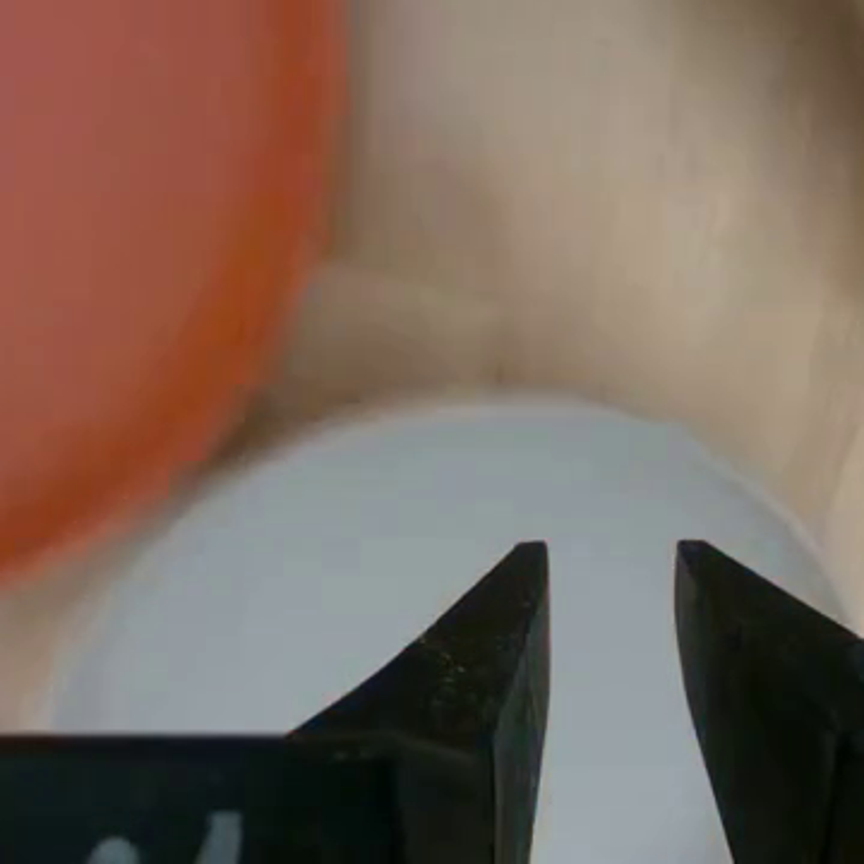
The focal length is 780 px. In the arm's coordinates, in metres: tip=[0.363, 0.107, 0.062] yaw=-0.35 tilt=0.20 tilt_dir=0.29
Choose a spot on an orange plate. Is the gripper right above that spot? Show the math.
Orange plate: at (13, 291)
Spot straight below the gripper: (546, 449)
Gap right in the image ≈ -0.101 m
Gap up in the image ≈ 0.037 m
Image right, in the arm's axes = (cos(yaw), sin(yaw)) = (cos(-0.35), sin(-0.35)) = (0.939, -0.343)
Image up, in the arm's axes = (-sin(yaw), cos(yaw)) = (0.343, 0.939)
Move = gap right × image right + gap up × image up = -0.101 × (0.939, -0.343) + 0.037 × (0.343, 0.939) = (-0.082, 0.069) m
Goal = tip + move = (0.363, 0.107) + (-0.082, 0.069) = (0.281, 0.176) m
Distance to move = √((-0.082)² + 0.069²) = 0.107 m
Lined up (within 0.02 m)? 0.107 ≥ 0.02, so no
